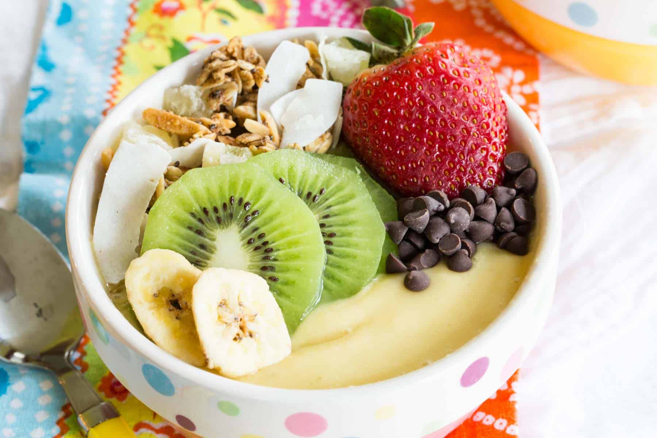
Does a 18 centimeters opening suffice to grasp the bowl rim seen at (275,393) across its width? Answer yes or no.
yes

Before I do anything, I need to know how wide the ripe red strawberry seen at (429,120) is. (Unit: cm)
4.3 centimeters

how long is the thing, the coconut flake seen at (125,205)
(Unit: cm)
3.8 centimeters

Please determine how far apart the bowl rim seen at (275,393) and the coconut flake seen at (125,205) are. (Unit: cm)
7.1 centimeters

